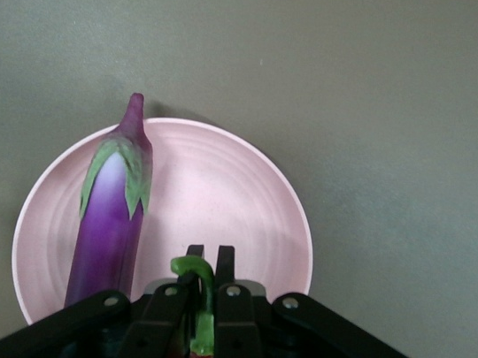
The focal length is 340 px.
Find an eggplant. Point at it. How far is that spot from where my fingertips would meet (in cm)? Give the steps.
Where the fingertips would meet: at (210, 279), depth ≈ 16.4 cm
Eggplant: at (111, 221), depth ≈ 18.9 cm
Forward = object depth - fingertip depth = 18.9 - 16.4 = 2.5 cm
Right of the fingertips ≈ -5.6 cm
Down from the fingertips ≈ -2.3 cm
Straight-line distance = √(forward² + right² + down²) = √(2.5² + (-5.6)² + (-2.3)²) = 6.5 cm
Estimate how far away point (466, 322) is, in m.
0.29
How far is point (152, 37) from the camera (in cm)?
23.7
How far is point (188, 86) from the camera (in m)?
0.24
